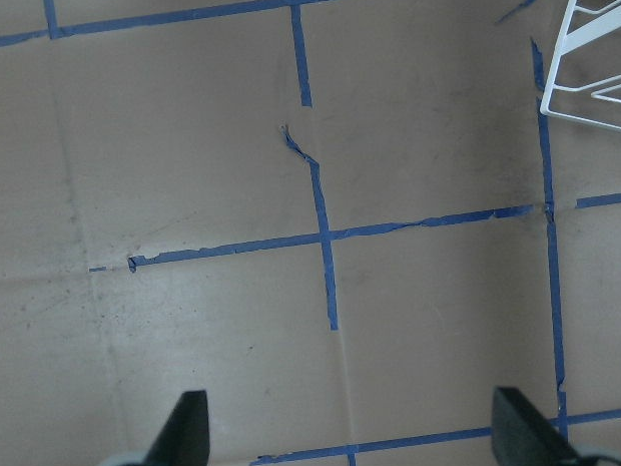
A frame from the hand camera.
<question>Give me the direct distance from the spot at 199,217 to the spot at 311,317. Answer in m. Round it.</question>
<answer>0.16 m</answer>
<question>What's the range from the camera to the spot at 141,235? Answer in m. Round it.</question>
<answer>0.48 m</answer>
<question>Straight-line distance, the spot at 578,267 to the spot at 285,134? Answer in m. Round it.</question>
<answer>0.34 m</answer>
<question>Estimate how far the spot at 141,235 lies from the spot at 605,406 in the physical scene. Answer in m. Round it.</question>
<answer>0.54 m</answer>
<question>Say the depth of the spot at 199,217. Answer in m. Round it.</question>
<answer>0.48 m</answer>
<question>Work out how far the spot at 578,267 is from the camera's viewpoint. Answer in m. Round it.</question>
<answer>0.49 m</answer>
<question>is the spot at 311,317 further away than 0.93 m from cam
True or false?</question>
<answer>False</answer>
